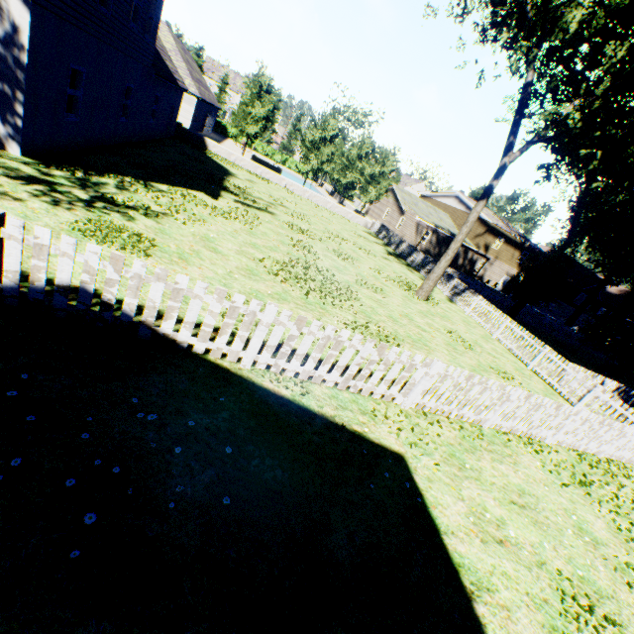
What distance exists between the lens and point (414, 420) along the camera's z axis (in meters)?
6.55

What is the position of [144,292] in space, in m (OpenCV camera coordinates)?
(-3.26, -0.46, 5.98)

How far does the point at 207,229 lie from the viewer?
34.7 ft

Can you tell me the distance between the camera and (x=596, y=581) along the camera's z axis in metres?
5.03

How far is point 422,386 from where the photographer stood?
6.52 metres

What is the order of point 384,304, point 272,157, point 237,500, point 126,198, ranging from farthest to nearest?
point 272,157
point 384,304
point 126,198
point 237,500

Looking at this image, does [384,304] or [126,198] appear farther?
[384,304]

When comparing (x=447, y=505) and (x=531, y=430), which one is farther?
(x=531, y=430)

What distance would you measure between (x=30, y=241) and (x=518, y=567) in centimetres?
792

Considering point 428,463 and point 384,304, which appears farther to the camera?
point 384,304

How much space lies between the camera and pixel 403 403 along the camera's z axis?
672 cm

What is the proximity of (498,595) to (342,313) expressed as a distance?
6966 millimetres

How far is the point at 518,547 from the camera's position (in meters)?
4.88

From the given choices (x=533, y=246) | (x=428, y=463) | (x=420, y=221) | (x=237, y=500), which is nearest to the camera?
(x=237, y=500)

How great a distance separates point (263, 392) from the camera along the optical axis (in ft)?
17.0

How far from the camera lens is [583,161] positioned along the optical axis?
12.3m

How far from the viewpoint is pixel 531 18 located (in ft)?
45.4

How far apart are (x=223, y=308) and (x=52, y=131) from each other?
8582 millimetres

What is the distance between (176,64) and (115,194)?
29.4 meters

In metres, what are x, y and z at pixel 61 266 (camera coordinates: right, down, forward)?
(-3.32, -0.65, 4.12)

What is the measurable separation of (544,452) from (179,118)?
122 ft

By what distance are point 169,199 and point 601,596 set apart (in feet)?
47.3

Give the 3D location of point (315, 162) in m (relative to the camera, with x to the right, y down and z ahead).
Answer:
(-0.14, -15.00, 30.88)
